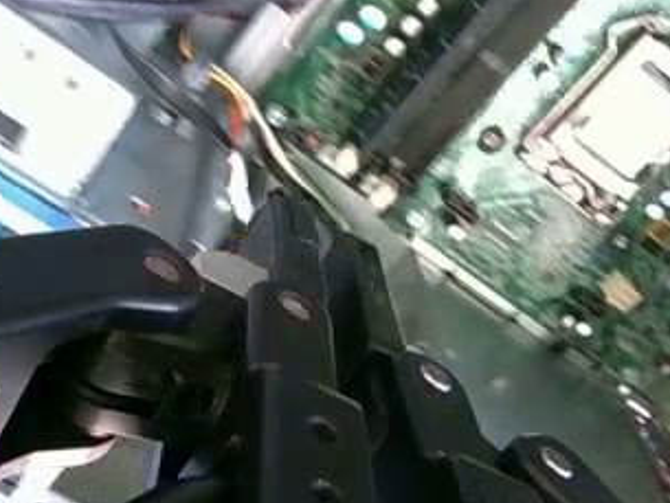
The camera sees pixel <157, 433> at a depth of one hundred eight millimetres.
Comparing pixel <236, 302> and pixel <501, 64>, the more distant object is pixel <501, 64>.
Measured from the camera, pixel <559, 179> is three hundred sixty-one millimetres away.
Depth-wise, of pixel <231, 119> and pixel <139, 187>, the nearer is pixel <139, 187>.
